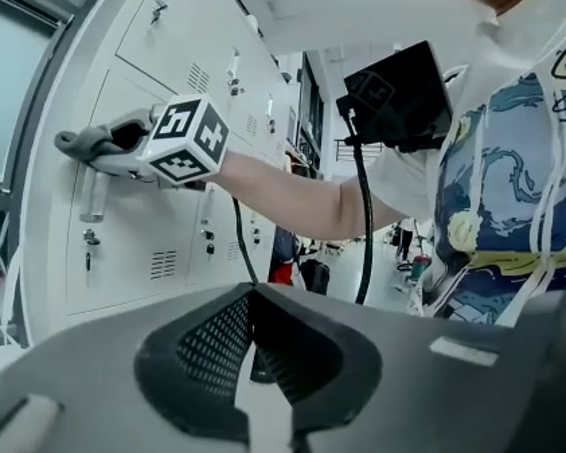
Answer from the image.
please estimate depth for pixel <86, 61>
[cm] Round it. approx. 16 cm
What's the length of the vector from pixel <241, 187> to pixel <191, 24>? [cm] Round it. approx. 43 cm
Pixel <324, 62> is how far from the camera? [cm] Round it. approx. 361 cm
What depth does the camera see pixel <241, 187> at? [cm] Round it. approx. 29 cm
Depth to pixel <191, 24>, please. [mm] approx. 297 mm
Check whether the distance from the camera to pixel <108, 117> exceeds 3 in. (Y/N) Y
